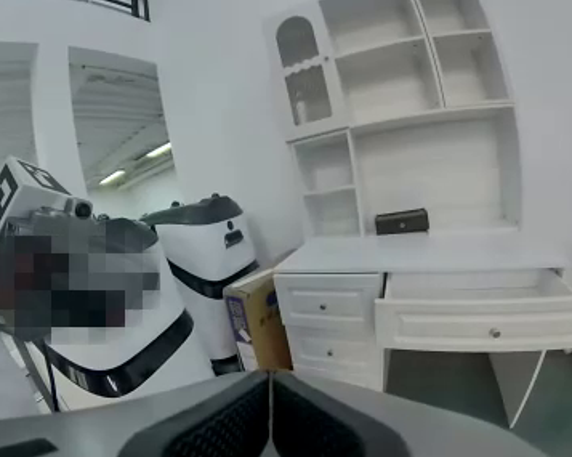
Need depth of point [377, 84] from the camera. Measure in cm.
110.6 cm

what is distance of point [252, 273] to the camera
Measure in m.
1.100 m

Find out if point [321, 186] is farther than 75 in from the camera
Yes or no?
no

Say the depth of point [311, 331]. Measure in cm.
87.8 cm

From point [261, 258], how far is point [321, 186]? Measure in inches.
25.6 in

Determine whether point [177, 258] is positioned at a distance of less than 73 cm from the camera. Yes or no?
no

